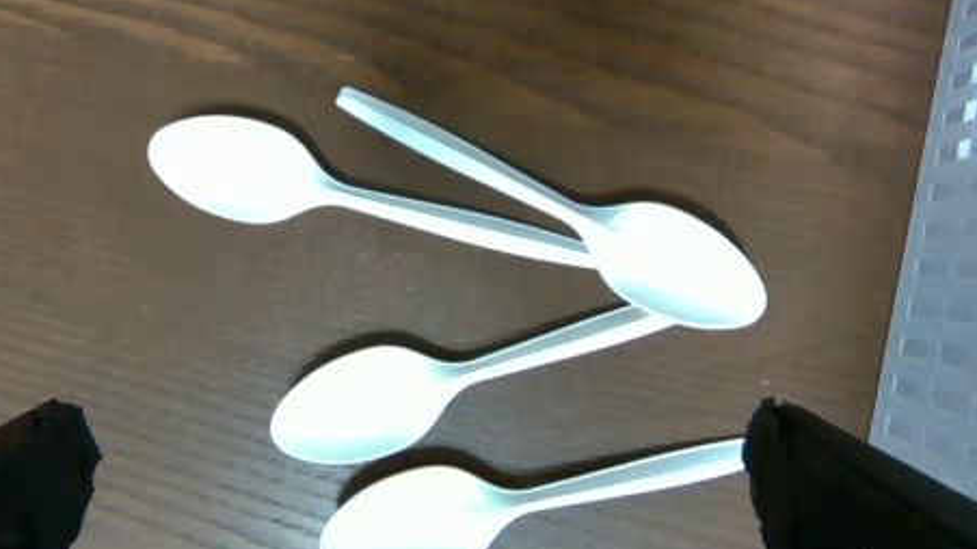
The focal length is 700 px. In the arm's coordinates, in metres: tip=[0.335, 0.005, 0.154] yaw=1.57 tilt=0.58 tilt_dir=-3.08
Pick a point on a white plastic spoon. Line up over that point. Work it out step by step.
White plastic spoon: pixel (413, 528)
Spot straight below the gripper: (426, 340)
Offset right in the image ≈ -0.004 m
Offset up in the image ≈ -0.065 m
Image right, in the arm's axes = (cos(yaw), sin(yaw)) = (cos(1.57), sin(1.57)) = (0.001, 1.000)
Image up, in the arm's axes = (-sin(yaw), cos(yaw)) = (-1.000, 0.001)
Move = offset right × image right + offset up × image up = -0.004 × (0.001, 1.000) + (-0.065) × (-1.000, 0.001) = (0.065, -0.004) m
Target = tip + move = (0.335, 0.005) + (0.065, -0.004) = (0.400, 0.001) m
Length of the move = √(0.065² + (-0.004)²) = 0.065 m
Lined up before the move (within 0.02 m)? 0.065 ≥ 0.02, so no
